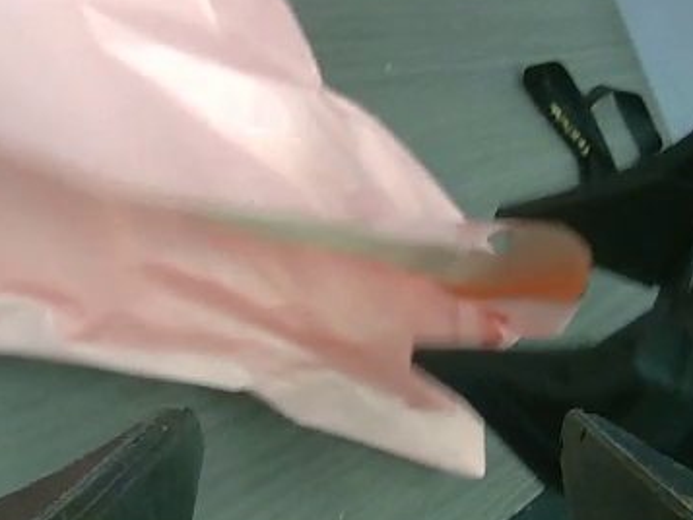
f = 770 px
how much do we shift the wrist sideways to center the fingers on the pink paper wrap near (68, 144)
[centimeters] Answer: left by 10.4 cm
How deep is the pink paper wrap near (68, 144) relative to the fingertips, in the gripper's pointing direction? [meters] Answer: about 0.127 m
